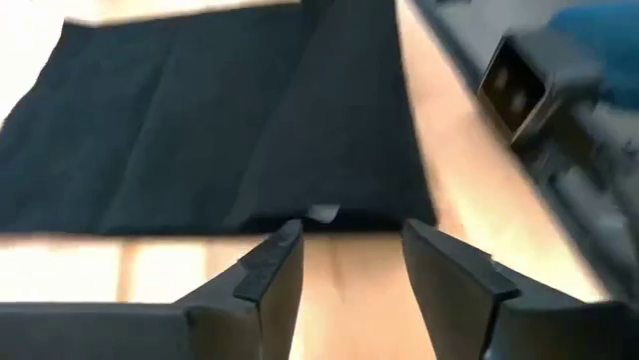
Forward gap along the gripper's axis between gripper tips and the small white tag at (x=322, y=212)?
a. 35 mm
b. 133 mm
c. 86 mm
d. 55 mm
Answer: d
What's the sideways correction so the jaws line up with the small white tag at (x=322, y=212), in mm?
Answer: 10 mm to the left.
